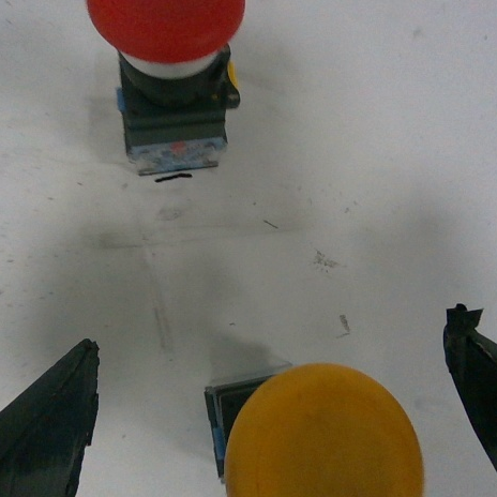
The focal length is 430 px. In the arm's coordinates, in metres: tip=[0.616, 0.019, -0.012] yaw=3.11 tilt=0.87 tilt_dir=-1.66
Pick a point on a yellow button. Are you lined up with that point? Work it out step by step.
Yellow button: pixel (322, 434)
Spot straight below the gripper: (230, 359)
Error right in the image ~ 0.010 m
Error up in the image ~ -0.019 m
Image right, in the arm's axes = (cos(yaw), sin(yaw)) = (cos(3.11), sin(3.11)) = (-1.000, 0.032)
Image up, in the arm's axes = (-sin(yaw), cos(yaw)) = (-0.032, -1.000)
Move = error right * image right + error up * image up = 0.010 * (-1.000, 0.032) + (-0.019) * (-0.032, -1.000) = (-0.009, 0.019) m
Target = tip + move = (0.616, 0.019) + (-0.009, 0.019) = (0.607, 0.038) m
Distance to move = sqrt((-0.009)**2 + 0.019**2) = 0.021 m
Lined up (within 0.02 m)? 0.021 >= 0.02, so no
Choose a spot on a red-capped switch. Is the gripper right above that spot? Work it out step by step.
Red-capped switch: pixel (168, 58)
Spot straight below the gripper: (230, 359)
Error right in the image ~ -0.023 m
Error up in the image ~ 0.063 m
Image right, in the arm's axes = (cos(yaw), sin(yaw)) = (cos(3.11), sin(3.11)) = (-1.000, 0.032)
Image up, in the arm's axes = (-sin(yaw), cos(yaw)) = (-0.032, -1.000)
Move = error right * image right + error up * image up = -0.023 * (-1.000, 0.032) + 0.063 * (-0.032, -1.000) = (0.021, -0.064) m
Target = tip + move = (0.616, 0.019) + (0.021, -0.064) = (0.637, -0.045) m
Distance to move = sqrt(0.021**2 + (-0.064)**2) = 0.067 m
Lined up (within 0.02 m)? 0.067 >= 0.02, so no
